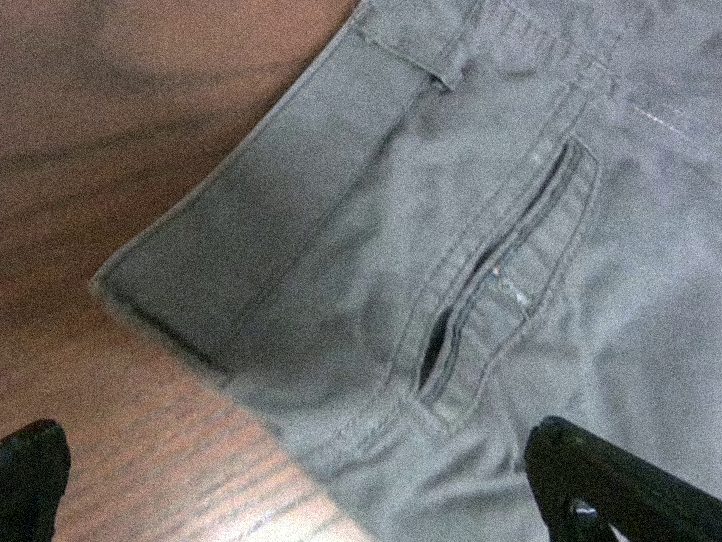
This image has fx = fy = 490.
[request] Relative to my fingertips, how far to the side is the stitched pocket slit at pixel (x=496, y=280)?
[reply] right: 7.8cm
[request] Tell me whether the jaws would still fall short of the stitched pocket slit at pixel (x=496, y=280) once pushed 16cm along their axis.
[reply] no
